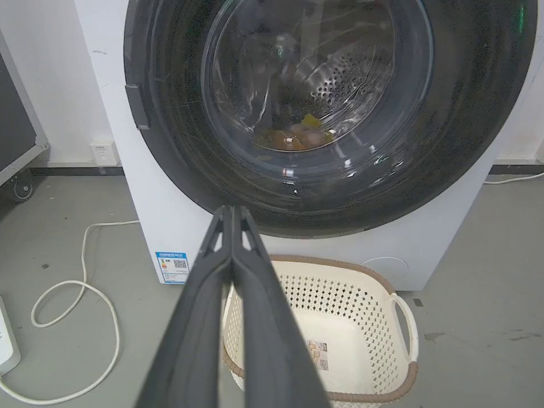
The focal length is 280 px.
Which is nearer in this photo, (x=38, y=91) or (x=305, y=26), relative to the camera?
(x=305, y=26)

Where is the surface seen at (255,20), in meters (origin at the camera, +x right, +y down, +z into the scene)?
(-0.021, -0.244, 0.360)

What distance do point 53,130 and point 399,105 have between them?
3.899 feet

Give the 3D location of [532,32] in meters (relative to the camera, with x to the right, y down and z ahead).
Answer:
(0.285, -0.187, 0.313)

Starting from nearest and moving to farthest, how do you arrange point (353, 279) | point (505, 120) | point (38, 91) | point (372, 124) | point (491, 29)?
point (491, 29)
point (505, 120)
point (372, 124)
point (353, 279)
point (38, 91)

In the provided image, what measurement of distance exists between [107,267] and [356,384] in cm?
66.1

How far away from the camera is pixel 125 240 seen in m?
0.808

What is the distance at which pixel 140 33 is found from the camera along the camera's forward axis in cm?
31.3

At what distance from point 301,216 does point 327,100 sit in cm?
19.1

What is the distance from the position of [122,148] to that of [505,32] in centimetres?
53.4

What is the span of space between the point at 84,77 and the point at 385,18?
957 millimetres

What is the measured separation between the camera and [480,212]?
3.132ft

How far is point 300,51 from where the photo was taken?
393 millimetres

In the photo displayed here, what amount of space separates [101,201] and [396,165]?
980 millimetres

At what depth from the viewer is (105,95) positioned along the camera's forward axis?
379mm

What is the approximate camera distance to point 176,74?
0.357 m

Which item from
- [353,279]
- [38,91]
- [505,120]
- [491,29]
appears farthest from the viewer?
[38,91]

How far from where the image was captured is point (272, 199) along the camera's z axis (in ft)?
1.546

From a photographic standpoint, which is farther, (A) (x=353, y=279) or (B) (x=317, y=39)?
(A) (x=353, y=279)

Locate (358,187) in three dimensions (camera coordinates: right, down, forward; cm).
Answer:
(13.6, -2.6, 46.0)

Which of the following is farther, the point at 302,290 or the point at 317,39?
the point at 302,290

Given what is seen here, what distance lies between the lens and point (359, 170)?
0.462 meters

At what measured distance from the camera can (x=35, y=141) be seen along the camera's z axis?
94.3 cm
